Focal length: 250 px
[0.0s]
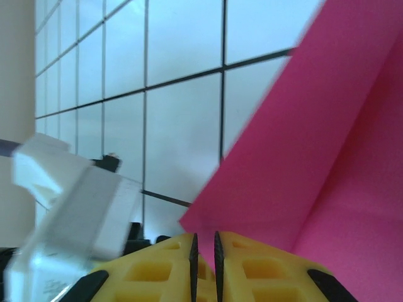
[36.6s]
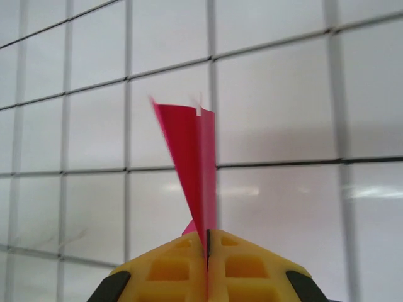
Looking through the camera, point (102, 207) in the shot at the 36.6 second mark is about 27.1 cm away.
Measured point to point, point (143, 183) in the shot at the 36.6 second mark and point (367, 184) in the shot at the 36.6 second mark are 19.1 cm apart.
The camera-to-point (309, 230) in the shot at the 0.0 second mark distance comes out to 12.5 cm.
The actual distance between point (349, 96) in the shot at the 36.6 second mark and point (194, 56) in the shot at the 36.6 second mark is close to 13.8 cm.
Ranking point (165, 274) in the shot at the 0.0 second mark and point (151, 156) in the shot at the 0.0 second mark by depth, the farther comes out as point (151, 156) in the shot at the 0.0 second mark.
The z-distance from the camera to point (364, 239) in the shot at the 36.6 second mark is 17.0 cm.
